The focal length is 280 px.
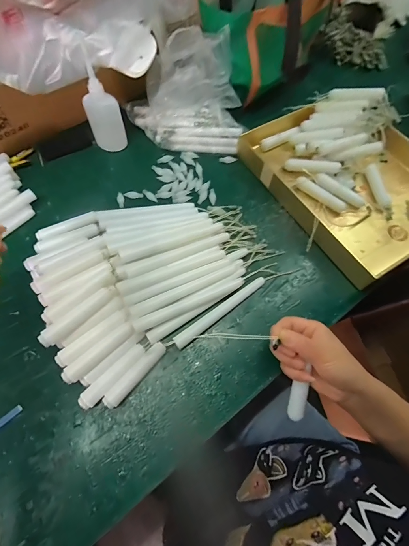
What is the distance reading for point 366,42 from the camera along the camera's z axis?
0.59 metres

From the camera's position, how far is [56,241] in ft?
1.32

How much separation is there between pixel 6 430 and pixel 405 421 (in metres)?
0.45

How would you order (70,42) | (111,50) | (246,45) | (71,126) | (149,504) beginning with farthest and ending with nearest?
1. (149,504)
2. (71,126)
3. (246,45)
4. (111,50)
5. (70,42)

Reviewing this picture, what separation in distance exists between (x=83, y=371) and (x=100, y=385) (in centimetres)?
2.6

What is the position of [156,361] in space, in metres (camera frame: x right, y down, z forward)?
(-0.060, 0.109, 0.342)

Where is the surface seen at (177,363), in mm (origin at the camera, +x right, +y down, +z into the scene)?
(-34, 114, 349)

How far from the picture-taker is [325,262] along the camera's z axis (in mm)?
423

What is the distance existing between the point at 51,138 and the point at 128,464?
526mm

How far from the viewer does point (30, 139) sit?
1.568 ft

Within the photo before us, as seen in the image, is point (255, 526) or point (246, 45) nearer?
point (255, 526)

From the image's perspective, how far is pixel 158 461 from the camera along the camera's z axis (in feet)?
1.00

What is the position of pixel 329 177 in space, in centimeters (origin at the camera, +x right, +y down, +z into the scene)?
(20.7, -15.8, 45.7)

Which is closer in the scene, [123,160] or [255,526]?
[255,526]

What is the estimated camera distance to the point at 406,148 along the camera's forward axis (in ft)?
1.56

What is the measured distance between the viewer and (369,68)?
627 mm

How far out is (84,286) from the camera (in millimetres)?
333

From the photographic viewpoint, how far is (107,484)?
295 millimetres

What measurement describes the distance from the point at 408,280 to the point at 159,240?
3.672 ft

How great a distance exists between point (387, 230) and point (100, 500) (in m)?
0.53

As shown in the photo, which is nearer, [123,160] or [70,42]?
[70,42]

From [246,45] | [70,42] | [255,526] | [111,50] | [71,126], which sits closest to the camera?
[255,526]

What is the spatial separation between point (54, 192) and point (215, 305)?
12.73 inches
